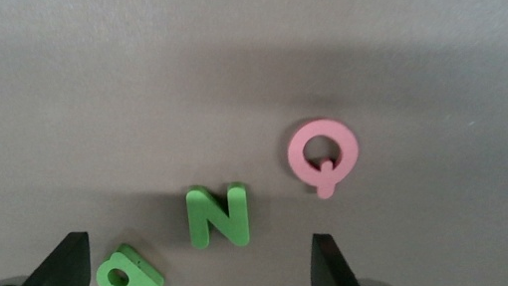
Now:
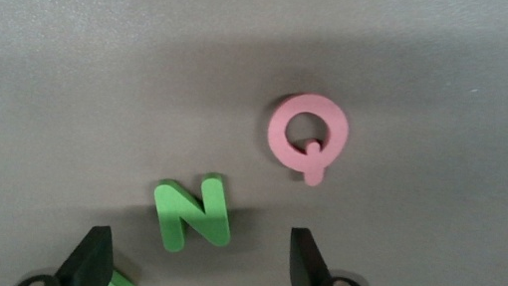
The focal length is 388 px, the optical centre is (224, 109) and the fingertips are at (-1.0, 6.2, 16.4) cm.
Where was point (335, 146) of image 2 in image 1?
[346, 166]
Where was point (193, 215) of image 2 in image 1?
[219, 218]
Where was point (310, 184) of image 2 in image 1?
[322, 197]
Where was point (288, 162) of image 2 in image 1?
[304, 177]
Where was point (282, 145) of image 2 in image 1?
[300, 163]
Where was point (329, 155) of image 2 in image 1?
[340, 173]
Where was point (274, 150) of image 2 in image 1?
[292, 167]
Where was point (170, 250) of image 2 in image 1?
[197, 247]
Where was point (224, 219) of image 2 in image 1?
[245, 223]
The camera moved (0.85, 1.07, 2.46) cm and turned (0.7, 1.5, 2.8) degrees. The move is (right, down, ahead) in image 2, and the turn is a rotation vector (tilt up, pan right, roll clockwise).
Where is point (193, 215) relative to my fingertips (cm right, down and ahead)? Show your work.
Match in image 1: (219, 218)
Lens distortion: small
Without the rotation = (219, 218) rotated by (-0.7, -1.5, -2.8) degrees = (214, 224)
Disparity in x = 214 − 193 = 21 px
Pixels from centre = 214 − 224 = -10 px
Depth = (focal length × move right − pixels from centre × move ahead) / disparity = (388 × 0.85 − (-10) × 2.46) / 21 = (329.8 − (-24.6)) / 21 = 354.4 / 21 = 16.9 cm
Right of the camera = (x − centre x) × depth / focal length = (193 − 224) × 16.9 / 388 = -1.4 cm
Down from the camera = (y − centre y) × depth / focal length = (215 − 109) × 16.9 / 388 = 4.6 cm
Offset = (right, down, depth) − fingertips = (-1.4, 4.6, 16.9) − (-1.0, 6.2, 16.4) = (-0.4, -1.6, 0.5) cm
Is that point where the fingertips would close? maybe
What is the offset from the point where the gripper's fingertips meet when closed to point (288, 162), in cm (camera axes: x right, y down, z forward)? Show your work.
Match in image 1: (304, 177)
Lens distortion: small
Without the rotation = (304, 177) rotated by (-0.7, -1.5, -2.8) degrees = (297, 178)
Disparity in y = 178 − 162 = 16 px
Pixels from centre = 178 − 109 = 69 px
Depth = (focal length × move down − pixels from centre × move ahead) / disparity = (388 × 1.07 − 69 × 2.46) / 16 = (415.16 − 169.74) / 16 = 245.42 / 16 = 15.3 cm
Right of the camera = (x − centre x) × depth / focal length = (288 − 224) × 15.3 / 388 = 2.5 cm
Down from the camera = (y − centre y) × depth / focal length = (162 − 109) × 15.3 / 388 = 2.1 cm
Offset = (right, down, depth) − fingertips = (2.5, 2.1, 15.3) − (-1.0, 6.2, 16.4) = (3.5, -4.1, -1.1) cm
Is that point where the fingertips would close? no
